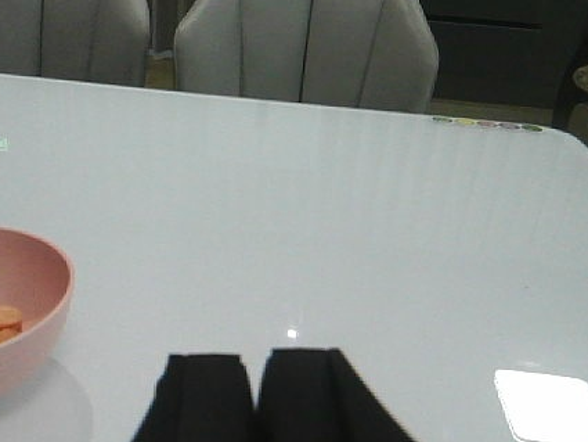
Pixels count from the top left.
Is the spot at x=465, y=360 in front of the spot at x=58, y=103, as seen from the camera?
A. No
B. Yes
B. Yes
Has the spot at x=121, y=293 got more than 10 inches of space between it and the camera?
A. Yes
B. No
A. Yes
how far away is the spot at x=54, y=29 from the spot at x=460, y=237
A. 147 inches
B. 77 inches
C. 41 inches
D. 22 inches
C. 41 inches
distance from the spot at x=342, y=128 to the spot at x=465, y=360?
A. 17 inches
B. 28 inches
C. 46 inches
A. 17 inches
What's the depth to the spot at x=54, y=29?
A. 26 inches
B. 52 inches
B. 52 inches
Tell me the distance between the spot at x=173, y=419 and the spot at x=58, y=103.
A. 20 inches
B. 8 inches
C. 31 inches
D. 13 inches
C. 31 inches
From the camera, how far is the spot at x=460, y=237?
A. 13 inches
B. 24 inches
B. 24 inches
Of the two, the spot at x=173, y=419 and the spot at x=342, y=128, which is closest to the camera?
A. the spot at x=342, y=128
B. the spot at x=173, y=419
B. the spot at x=173, y=419
